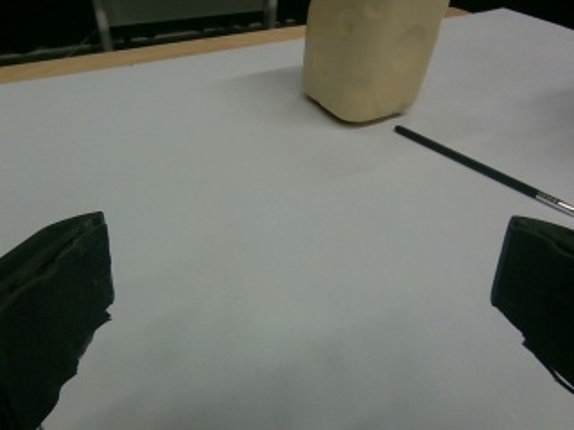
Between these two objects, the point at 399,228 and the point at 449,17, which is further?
the point at 449,17

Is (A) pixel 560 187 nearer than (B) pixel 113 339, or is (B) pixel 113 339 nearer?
(B) pixel 113 339

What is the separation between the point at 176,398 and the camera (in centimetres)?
15.7

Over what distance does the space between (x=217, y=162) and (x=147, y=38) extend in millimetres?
1932

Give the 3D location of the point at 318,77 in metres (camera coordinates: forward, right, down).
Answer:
(0.326, 0.026, -0.114)

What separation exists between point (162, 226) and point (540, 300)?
0.192 m

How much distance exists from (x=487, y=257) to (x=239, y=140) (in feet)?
0.610

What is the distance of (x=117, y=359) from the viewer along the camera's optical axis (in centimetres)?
16.6

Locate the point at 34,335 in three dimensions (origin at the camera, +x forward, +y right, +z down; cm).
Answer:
(6.0, -4.0, 1.9)

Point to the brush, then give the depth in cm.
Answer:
(497,174), 29.3 cm

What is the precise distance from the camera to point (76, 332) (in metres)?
0.071

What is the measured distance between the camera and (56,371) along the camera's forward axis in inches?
2.57

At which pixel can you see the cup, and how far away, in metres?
[370,54], 0.282 metres

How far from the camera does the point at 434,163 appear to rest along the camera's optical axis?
29.8cm

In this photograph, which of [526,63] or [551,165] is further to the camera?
[526,63]

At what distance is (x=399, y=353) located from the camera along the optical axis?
182mm

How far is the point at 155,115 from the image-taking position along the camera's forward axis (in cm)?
31.7

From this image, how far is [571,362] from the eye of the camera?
0.240 ft
